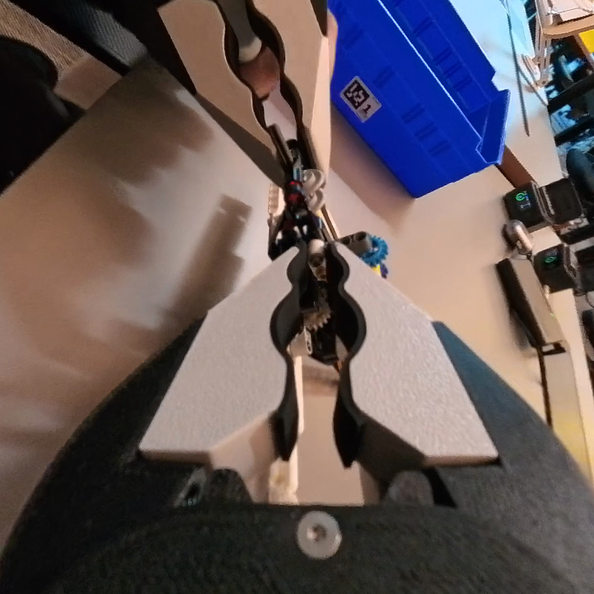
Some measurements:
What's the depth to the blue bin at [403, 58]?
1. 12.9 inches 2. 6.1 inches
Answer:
1
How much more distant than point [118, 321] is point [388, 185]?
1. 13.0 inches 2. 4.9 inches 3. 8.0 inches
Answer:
3
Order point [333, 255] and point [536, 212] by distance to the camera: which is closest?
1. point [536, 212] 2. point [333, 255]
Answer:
2
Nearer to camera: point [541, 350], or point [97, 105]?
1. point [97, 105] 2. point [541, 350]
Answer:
1
